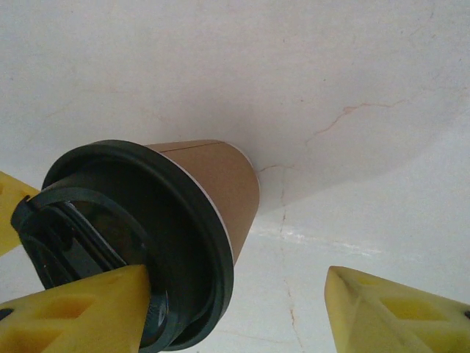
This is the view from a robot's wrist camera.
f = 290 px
If the lid seen at (132, 235) got shoved toward the cup seen at (220, 176), would it move to the right from the camera's view? -> Yes
To grab the cup seen at (220, 176) from the side while staying clear of the lid seen at (132, 235), approach from its right or left side, camera's view? -> Right
